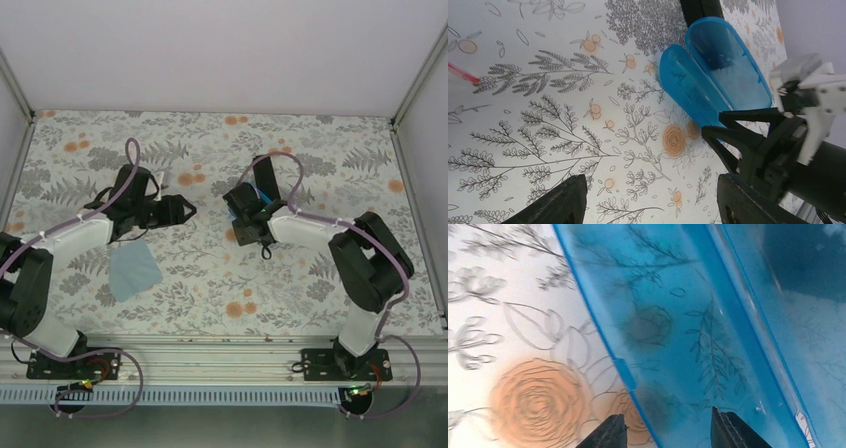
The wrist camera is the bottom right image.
| the open blue case located at (683, 311) distance (gripper tips) (cm) | 5 |
